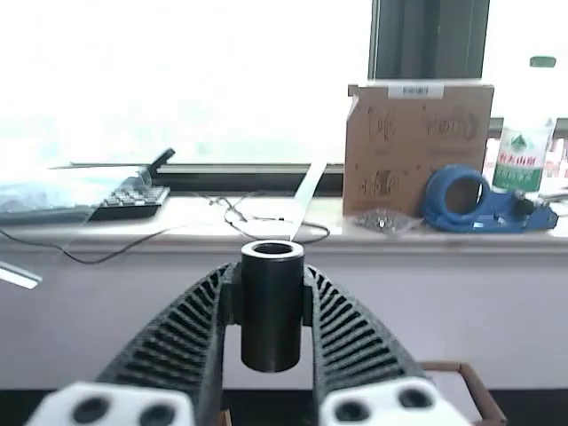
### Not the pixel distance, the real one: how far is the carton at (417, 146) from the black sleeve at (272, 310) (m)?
Looks like 0.426 m.

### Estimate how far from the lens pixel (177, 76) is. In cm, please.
About 73.2 cm.

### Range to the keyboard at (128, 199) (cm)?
Around 54.4 cm.

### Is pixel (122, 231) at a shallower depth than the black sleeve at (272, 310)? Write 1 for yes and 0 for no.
0

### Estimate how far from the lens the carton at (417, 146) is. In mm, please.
Estimated at 500 mm.

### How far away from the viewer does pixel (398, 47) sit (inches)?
It's 25.6 in away.

